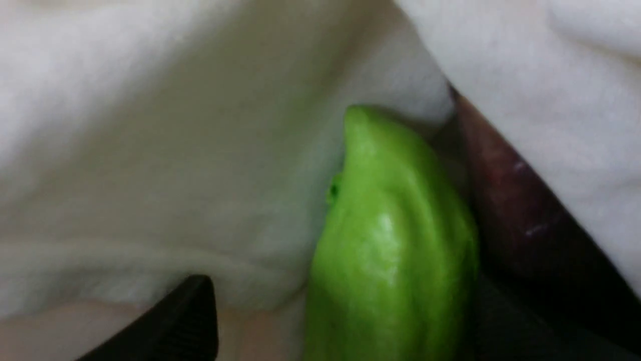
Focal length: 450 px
the spot at (216, 132) depth	0.113 m
the spot at (197, 169) range from camera	0.116 m
estimated depth of the spot at (200, 149)	0.114 m
measured distance the spot at (216, 132) to the spot at (197, 169)	0.011 m
Distance (the spot at (455, 218), the spot at (412, 91))	0.035 m
viewer distance to the spot at (455, 218)	0.104 m
camera range to the spot at (318, 154)	0.123 m
depth of the spot at (412, 91)	0.117 m
